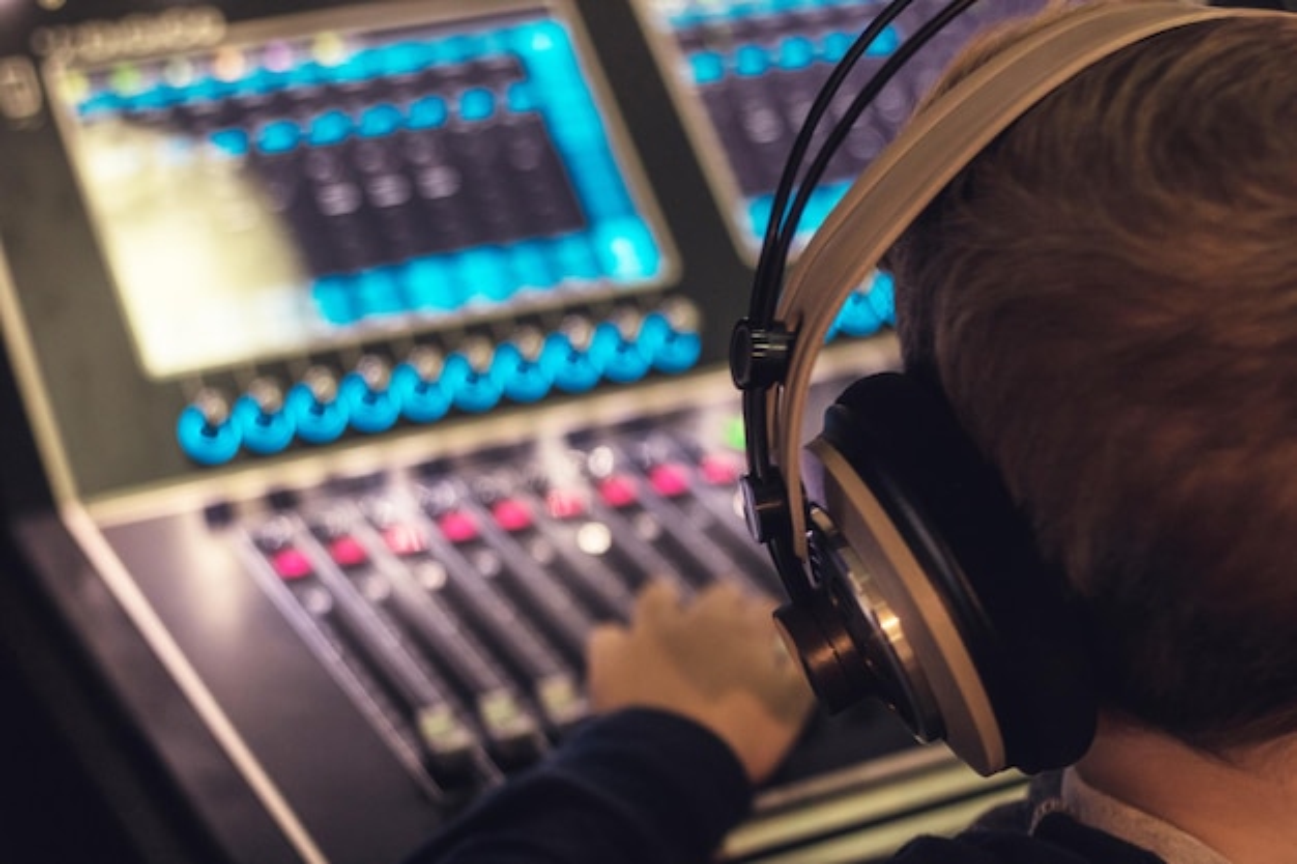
**Question:** Which is closer to where the photo was taken from, point x=336, y=344 or the headphone ear cup at x=970, y=572?
**Answer:** The nearer one is the headphone ear cup at x=970, y=572.

**Question:** camera to point x=295, y=154 longer than camera to point x=460, y=724? Reply YES or NO.
**Answer:** YES

**Question:** Next, the distance between the headphone ear cup at x=970, y=572 and point x=460, y=724.
**Answer:** I'd say 0.257 m.

**Question:** Checking: how far is point x=519, y=293 from my camera right now?
**Answer:** Maybe 1.072 m.

